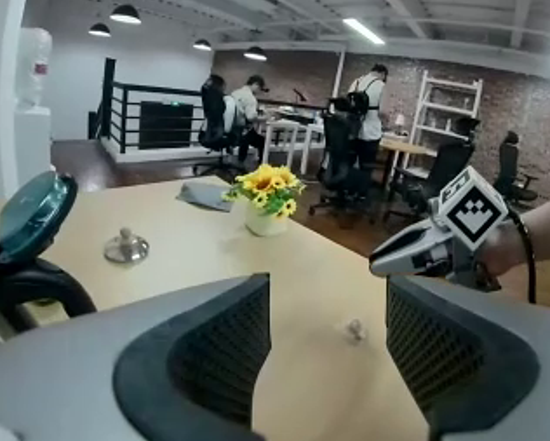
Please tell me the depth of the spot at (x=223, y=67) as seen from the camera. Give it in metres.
5.89 m
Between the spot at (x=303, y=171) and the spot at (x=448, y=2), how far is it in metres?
3.42 m
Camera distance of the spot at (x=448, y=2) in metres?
2.38 m
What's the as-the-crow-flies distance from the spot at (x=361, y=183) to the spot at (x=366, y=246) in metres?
0.64 m
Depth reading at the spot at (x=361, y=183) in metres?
2.44 m
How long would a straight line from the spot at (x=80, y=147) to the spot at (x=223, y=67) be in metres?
4.02 m
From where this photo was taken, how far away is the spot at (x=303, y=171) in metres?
3.89 m
